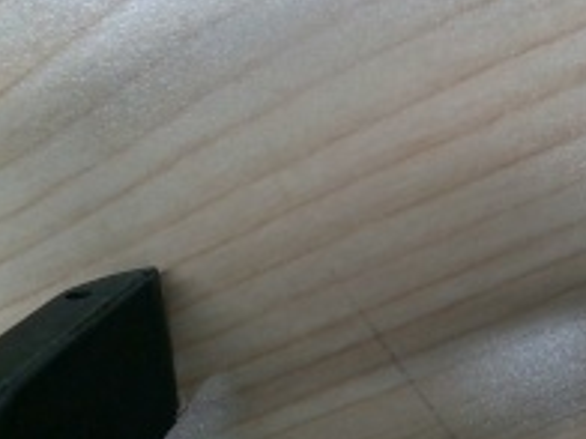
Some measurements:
distance the spot at <115, 147> and the spot at <97, 270>
Answer in cm. A rough figure will do. Format: JSON -> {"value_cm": 2}
distance from camera to the spot at <97, 270> in cm? A rough figure will do. Format: JSON -> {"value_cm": 10}
Determine whether the spot at <270, 335> is located at a distance greater than 5.4 centimetres from the camera. Format: JSON -> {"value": true}
